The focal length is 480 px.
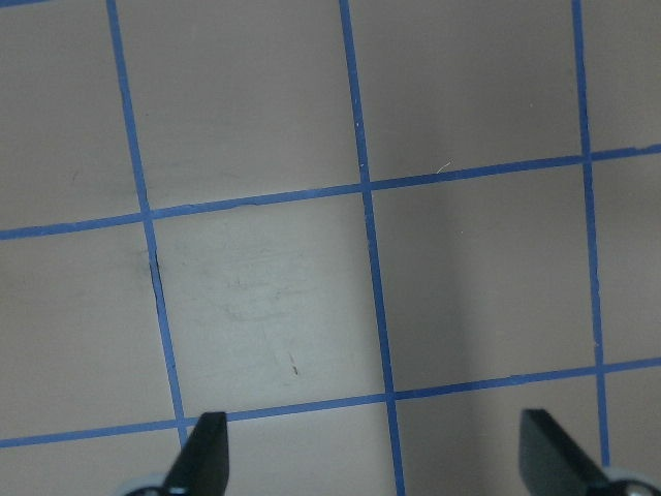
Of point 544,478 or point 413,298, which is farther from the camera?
point 413,298

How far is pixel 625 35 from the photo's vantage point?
0.503m

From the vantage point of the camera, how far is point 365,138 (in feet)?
1.682

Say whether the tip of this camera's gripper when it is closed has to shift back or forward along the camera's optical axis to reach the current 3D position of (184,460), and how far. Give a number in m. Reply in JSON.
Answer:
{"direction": "back", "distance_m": 0.043}

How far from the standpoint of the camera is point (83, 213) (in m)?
0.518

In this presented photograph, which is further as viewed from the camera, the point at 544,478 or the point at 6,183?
the point at 6,183

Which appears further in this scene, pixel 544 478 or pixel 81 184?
pixel 81 184

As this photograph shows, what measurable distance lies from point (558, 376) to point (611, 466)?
0.426 ft

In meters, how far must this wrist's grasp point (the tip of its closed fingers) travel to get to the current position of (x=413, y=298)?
0.379

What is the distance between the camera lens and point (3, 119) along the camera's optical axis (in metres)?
0.506

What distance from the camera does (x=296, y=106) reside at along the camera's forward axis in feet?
1.667

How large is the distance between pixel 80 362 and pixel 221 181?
260 mm

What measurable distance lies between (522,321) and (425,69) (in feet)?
0.972

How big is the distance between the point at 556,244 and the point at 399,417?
0.861 ft

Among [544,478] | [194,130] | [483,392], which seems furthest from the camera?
[483,392]

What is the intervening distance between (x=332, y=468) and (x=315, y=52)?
0.465 m

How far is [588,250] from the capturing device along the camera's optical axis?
1.730ft

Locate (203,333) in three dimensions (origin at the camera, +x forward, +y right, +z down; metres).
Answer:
(0.534, -0.146, 0.096)

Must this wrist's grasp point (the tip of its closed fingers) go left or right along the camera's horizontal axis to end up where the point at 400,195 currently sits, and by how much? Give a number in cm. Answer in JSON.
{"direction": "right", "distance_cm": 5.9}

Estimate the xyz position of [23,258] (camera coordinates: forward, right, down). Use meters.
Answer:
(0.523, -0.342, 0.013)

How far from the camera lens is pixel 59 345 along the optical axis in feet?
1.751

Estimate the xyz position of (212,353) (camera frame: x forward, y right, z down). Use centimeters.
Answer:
(53.6, -13.8, 12.0)

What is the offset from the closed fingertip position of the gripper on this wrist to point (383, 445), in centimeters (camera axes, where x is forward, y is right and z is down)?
(39.0, 4.4, 17.0)

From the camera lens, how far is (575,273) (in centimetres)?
53.0

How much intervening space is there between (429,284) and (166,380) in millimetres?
314

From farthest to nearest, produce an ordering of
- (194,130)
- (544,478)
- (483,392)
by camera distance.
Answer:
(483,392)
(194,130)
(544,478)

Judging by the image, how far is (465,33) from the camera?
501mm
